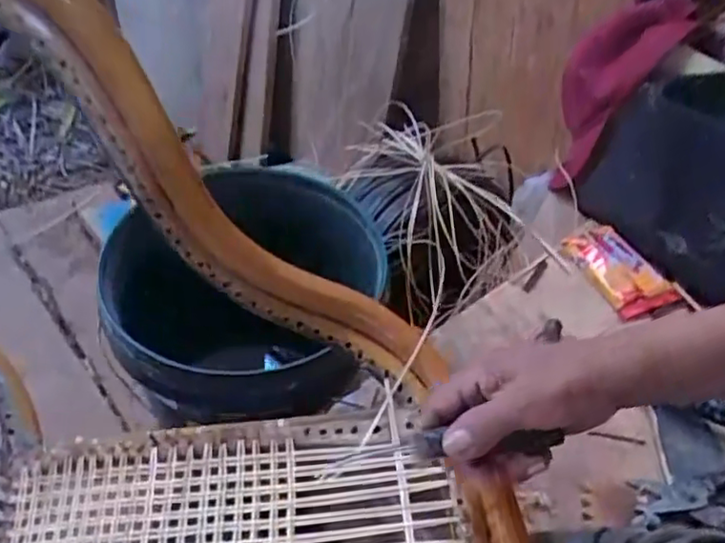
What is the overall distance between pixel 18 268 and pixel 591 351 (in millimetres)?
985

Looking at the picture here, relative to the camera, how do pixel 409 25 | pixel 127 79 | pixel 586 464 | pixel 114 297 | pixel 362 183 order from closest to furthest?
pixel 127 79 < pixel 586 464 < pixel 114 297 < pixel 362 183 < pixel 409 25

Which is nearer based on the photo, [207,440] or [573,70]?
[207,440]

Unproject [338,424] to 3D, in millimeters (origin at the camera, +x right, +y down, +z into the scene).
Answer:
(-18, 116, 492)

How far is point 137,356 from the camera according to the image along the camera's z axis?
0.61m

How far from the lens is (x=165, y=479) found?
0.49 meters

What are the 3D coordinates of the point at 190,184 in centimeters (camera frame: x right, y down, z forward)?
(-11.7, -5.9, 44.0)

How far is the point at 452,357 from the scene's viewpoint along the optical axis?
2.081ft

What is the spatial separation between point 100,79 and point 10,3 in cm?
5.6

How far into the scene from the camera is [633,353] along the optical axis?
1.273 ft

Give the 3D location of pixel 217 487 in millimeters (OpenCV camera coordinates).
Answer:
(-108, 160, 479)

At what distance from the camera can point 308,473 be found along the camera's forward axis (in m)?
0.47

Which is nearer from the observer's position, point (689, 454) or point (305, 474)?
point (305, 474)

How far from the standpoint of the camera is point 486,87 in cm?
125.5

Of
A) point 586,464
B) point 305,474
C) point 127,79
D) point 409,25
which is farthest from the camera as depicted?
point 409,25

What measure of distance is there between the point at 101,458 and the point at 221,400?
130 millimetres

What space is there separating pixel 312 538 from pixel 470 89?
3.321ft

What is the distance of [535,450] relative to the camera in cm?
40.0

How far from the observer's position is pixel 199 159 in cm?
154.3

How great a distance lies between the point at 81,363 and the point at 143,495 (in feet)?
1.76

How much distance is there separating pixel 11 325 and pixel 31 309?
3.9cm

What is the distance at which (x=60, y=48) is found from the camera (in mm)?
355

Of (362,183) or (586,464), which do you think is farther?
(362,183)
